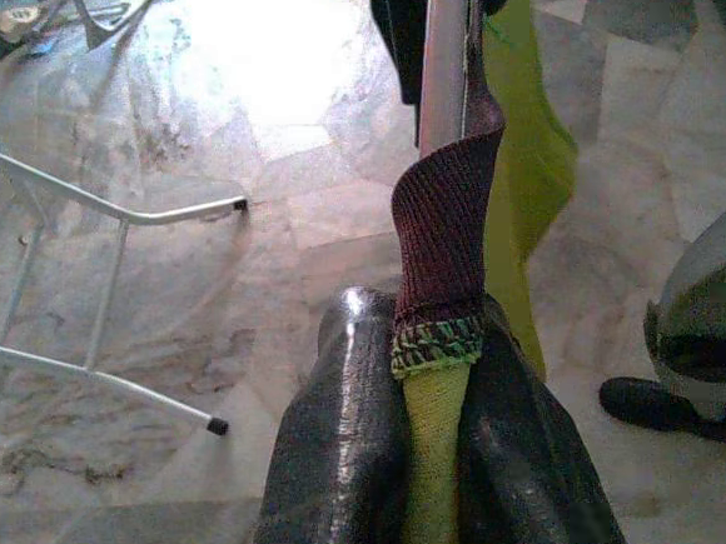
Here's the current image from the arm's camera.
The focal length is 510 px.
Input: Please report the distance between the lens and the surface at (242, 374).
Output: Estimated at 0.924 meters.
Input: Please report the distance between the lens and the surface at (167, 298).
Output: Estimated at 1.041 meters.
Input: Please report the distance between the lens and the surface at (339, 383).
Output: Estimated at 0.063 meters.
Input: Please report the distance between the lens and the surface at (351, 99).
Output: Estimated at 1.216 meters.
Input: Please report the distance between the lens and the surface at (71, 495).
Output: Estimated at 0.891 meters.
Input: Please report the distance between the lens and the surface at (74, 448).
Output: Estimated at 0.932 meters.
